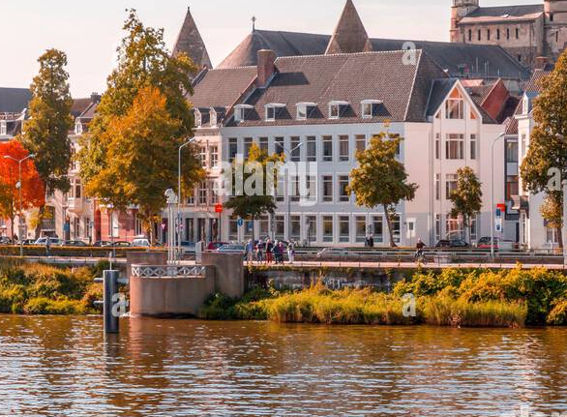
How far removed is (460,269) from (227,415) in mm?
35908

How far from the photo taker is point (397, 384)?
51831mm

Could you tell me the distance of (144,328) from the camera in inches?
2987

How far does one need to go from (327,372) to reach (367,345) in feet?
35.1

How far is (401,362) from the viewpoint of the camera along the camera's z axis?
5900 cm

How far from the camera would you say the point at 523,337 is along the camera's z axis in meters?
68.8

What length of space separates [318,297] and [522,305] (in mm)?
11056

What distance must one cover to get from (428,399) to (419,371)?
789cm

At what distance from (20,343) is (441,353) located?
18938mm

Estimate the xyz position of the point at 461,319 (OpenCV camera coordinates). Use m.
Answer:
(8.65, 5.42, 75.12)

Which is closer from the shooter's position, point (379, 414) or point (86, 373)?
point (379, 414)

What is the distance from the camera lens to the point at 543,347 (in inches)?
2499

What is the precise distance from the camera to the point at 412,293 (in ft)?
255

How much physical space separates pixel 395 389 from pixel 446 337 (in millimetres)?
19591

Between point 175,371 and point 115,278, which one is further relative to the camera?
point 115,278

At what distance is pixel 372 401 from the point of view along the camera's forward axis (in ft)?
157

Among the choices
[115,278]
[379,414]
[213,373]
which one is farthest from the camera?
[115,278]

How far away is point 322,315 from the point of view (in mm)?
78099

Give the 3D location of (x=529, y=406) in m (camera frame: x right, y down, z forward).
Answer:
(7.29, 5.87, 45.62)

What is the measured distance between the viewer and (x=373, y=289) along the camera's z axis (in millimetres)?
79582

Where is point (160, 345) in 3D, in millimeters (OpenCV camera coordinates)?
(-5321, 5927, 66317)

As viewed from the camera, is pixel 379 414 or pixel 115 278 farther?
pixel 115 278

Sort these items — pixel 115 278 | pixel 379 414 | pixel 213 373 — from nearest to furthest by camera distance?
pixel 379 414 → pixel 213 373 → pixel 115 278
